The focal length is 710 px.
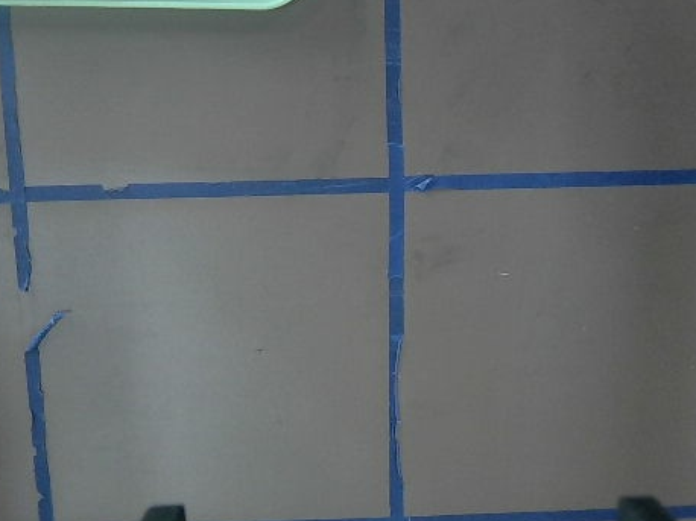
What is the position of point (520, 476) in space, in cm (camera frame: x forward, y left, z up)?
(50.1, -12.3, -15.3)

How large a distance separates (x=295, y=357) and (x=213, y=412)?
0.07m

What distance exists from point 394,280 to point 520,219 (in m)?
0.09

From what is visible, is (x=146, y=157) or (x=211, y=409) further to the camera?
(x=211, y=409)

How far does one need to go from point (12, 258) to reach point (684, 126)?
1.469 feet

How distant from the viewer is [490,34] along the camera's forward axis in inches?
17.62

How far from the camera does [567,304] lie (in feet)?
1.58

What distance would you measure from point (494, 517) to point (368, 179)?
0.26 meters

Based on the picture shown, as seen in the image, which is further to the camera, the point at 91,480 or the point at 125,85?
the point at 91,480

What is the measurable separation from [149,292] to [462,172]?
0.22 m

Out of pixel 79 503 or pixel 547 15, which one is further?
pixel 79 503

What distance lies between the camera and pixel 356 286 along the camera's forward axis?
47.2 centimetres

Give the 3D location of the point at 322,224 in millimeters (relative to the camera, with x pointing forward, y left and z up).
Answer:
(464, 17, 24)

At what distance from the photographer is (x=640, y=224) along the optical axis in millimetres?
473

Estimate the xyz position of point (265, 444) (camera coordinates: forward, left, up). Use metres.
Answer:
(0.489, 0.058, -0.128)

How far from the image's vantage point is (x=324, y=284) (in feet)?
1.55

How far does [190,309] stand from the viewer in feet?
1.54

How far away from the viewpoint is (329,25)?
1.451 feet

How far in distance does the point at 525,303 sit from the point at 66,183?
312mm

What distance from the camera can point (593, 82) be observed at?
0.46 m

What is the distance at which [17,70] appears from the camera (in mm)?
439
